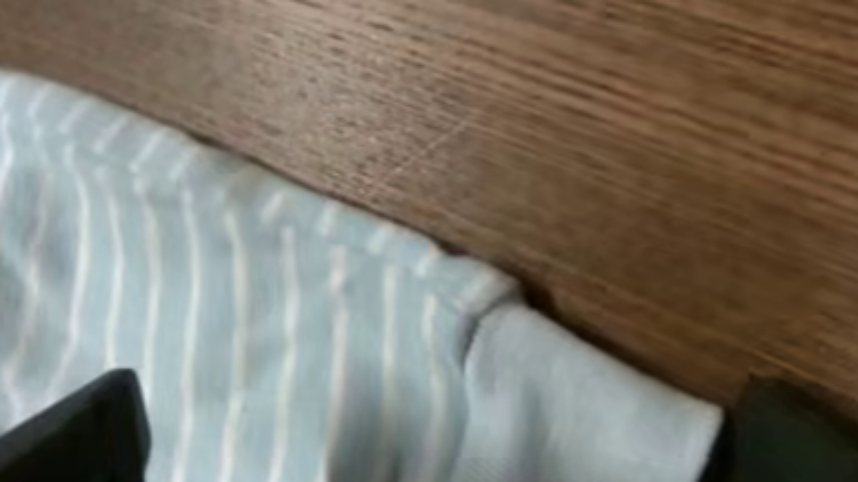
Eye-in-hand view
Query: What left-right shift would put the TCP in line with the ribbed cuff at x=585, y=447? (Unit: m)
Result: right 0.019 meters
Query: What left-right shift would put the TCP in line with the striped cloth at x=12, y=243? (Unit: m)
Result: left 0.092 meters
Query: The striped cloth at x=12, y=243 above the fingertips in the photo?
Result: yes
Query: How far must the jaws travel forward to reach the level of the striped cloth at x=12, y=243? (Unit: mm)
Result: ~53 millimeters
